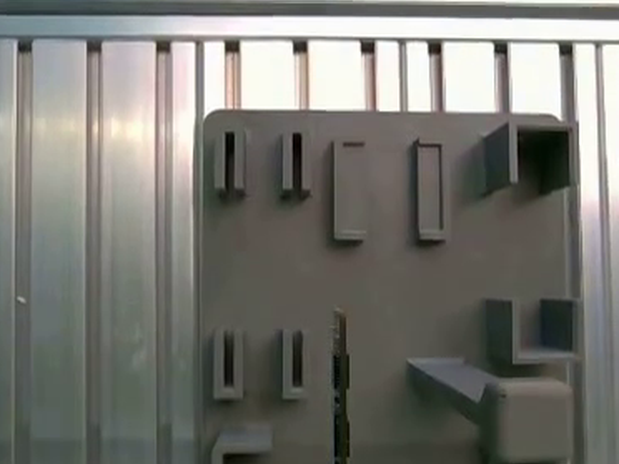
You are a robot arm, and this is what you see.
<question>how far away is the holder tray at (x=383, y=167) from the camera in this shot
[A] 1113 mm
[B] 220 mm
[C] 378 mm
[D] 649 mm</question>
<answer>C</answer>
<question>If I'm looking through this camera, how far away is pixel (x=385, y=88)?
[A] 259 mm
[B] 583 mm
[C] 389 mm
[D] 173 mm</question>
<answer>C</answer>
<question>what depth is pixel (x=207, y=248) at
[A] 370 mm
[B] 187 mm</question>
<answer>A</answer>
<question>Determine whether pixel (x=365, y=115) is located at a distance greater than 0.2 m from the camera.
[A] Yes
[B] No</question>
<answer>A</answer>
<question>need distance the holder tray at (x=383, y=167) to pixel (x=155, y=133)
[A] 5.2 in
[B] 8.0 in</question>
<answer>A</answer>
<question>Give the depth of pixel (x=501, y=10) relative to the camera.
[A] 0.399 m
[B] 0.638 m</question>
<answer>A</answer>
